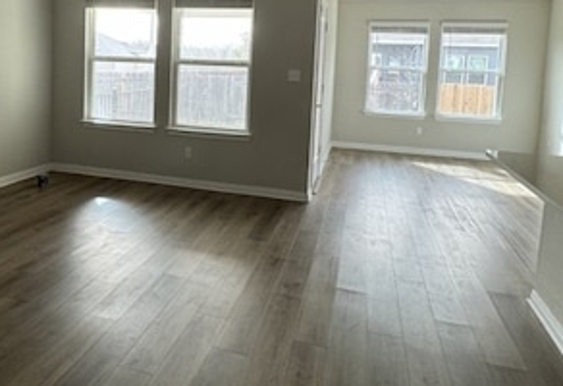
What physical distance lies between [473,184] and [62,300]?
551 centimetres

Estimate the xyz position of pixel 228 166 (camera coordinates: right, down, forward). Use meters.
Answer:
(-0.62, -0.30, 5.64)

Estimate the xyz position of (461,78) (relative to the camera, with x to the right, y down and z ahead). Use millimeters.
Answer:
(2779, -1886, 8776)

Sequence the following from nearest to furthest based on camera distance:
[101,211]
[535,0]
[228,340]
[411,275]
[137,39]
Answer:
[228,340] → [411,275] → [101,211] → [137,39] → [535,0]

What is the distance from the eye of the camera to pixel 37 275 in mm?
3182

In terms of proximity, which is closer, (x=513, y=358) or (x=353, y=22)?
(x=513, y=358)

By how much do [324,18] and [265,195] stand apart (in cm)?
217

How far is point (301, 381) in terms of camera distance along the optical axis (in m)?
2.46

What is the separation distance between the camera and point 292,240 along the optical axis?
432 cm

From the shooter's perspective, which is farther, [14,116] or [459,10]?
[459,10]

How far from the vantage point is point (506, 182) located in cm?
713

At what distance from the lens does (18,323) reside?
261 cm

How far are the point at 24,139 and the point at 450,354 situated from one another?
15.7 ft

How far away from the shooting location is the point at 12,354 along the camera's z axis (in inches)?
92.3

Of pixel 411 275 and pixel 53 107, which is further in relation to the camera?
pixel 53 107

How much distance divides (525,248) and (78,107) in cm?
474

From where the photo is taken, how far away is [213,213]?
4.87 metres

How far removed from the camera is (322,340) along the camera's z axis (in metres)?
2.82

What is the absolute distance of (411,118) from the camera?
352 inches

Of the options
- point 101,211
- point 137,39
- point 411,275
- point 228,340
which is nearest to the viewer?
point 228,340

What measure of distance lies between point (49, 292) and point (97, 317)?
453 mm

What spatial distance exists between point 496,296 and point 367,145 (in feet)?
18.9

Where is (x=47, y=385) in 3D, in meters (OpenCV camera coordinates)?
(-1.01, 0.82, 2.17)
